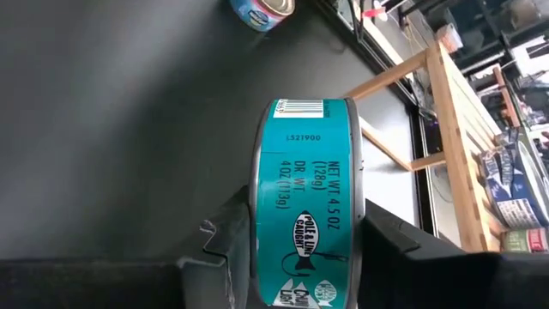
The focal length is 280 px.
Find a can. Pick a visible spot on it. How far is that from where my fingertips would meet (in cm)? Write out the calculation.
Where the fingertips would meet: pixel (299, 202), depth ≈ 10.9 cm
Can: pixel (305, 183), depth ≈ 8.6 cm
Forward = object depth − fingertip depth = 8.6 − 10.9 = -2.3 cm
Right of the fingertips ≈ 0.0 cm
Down from the fingertips ≈ -1.0 cm
Total distance = √(forward² + right² + down²) = √((-2.3)² + 0.0² + (-1.0)²) = 2.5 cm
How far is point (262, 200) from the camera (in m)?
0.087
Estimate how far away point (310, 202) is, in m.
0.085
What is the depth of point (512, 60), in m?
3.499
